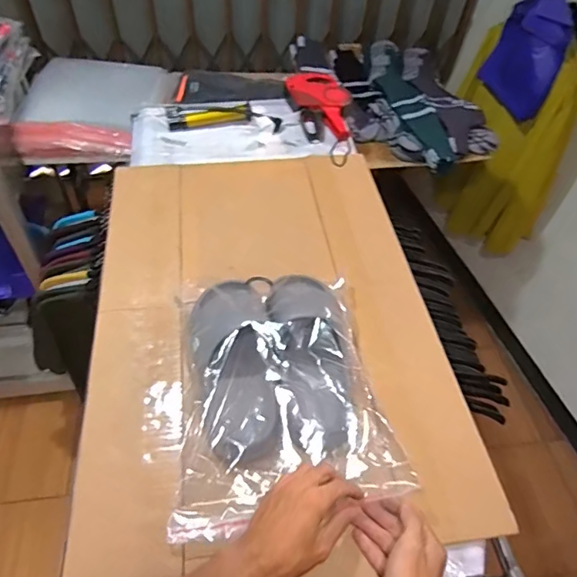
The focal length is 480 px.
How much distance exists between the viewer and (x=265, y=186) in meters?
0.942

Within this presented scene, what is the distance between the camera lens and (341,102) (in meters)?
1.088

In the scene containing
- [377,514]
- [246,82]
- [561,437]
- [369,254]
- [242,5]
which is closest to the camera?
[377,514]

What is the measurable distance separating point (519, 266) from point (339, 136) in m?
1.093

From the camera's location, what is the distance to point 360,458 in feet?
1.888

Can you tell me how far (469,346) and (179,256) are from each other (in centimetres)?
66.8

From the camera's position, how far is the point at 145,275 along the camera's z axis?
0.776 meters

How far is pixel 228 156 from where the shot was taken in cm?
102.2

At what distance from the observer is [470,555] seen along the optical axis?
1.763 ft

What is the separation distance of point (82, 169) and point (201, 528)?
44.62 inches

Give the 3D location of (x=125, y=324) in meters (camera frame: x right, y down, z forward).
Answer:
(-0.246, 0.055, 0.722)

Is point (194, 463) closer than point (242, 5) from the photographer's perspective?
Yes

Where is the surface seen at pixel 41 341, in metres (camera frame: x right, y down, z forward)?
(-0.618, 0.133, 1.186)

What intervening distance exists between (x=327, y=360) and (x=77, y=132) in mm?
844

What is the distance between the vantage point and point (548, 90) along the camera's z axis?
139.8 cm

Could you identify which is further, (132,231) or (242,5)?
(242,5)

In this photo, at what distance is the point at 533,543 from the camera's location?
1595 mm

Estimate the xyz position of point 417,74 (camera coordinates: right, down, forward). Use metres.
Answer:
(0.370, -0.612, 1.386)

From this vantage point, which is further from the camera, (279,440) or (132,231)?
(132,231)

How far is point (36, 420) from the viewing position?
1.658 m

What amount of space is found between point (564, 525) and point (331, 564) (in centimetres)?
140.6

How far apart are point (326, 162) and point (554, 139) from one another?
2.850 feet

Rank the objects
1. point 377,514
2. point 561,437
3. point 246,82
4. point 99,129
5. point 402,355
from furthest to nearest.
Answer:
point 561,437, point 246,82, point 99,129, point 402,355, point 377,514
